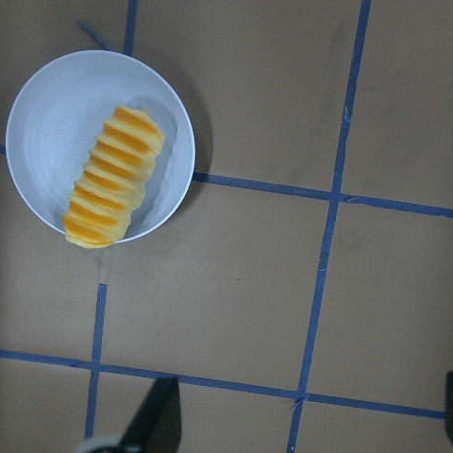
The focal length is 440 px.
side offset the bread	left 17.5 cm
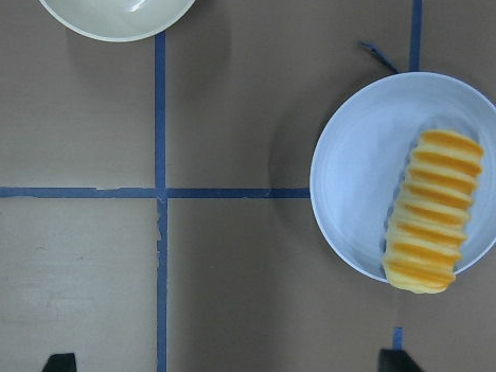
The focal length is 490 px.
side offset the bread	right 20.3 cm
